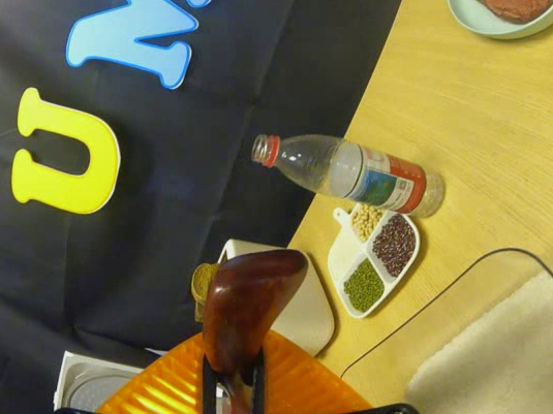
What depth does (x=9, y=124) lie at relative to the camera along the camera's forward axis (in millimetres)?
624

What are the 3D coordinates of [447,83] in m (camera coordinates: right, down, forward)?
(0.251, -0.193, 0.401)

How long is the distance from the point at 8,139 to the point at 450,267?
979mm

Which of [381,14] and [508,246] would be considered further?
[381,14]

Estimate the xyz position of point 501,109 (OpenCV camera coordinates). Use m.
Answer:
(0.267, -0.119, 0.304)

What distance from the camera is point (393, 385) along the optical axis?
1.116 feet

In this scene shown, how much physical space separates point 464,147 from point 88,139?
0.764 metres

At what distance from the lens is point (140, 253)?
0.867 metres

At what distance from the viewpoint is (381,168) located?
0.338m

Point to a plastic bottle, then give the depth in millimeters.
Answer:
[357, 171], 331 millimeters

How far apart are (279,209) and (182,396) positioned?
0.769 metres

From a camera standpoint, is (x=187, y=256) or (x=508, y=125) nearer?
(x=508, y=125)

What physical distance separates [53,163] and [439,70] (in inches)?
34.46

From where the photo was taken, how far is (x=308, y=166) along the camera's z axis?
0.328m

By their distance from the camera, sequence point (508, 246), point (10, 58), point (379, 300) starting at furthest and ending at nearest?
point (10, 58) > point (379, 300) > point (508, 246)

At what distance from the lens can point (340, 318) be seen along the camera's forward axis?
51.5cm

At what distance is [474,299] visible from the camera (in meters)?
0.290

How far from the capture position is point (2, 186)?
684 millimetres
